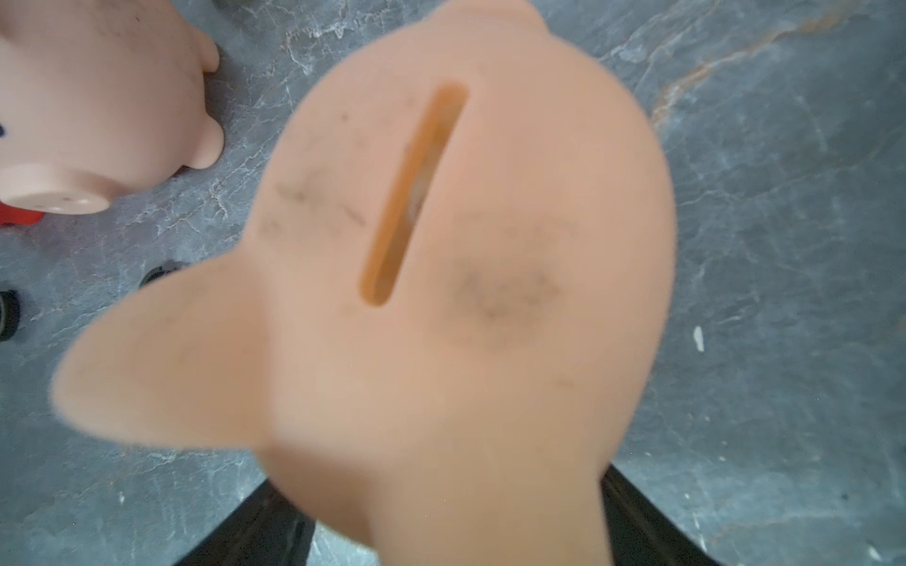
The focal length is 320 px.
Operator: In the gripper's camera frame: up or down to point at the peach-tan piggy bank @ (105, 120)?
Robot: Camera frame says up.
Operator: How far to the side of the end effector does the peach-tan piggy bank @ (105, 120) lie?
Robot: From here, 13.4 centimeters to the left.
Operator: How much does the wrist need to advance for the fingertips to be even with the peach-tan piggy bank @ (105, 120)?
Robot: 7.4 centimeters along the approach axis.
